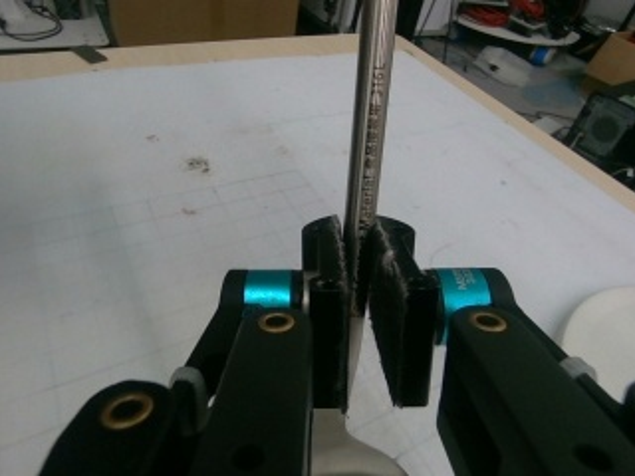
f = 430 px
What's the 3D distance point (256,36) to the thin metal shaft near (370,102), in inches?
77.4 in.

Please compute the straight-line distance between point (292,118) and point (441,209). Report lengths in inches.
6.6 in.

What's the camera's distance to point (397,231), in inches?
4.0 in.

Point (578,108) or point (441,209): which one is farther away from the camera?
Point (578,108).

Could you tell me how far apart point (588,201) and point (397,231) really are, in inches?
14.3 in.

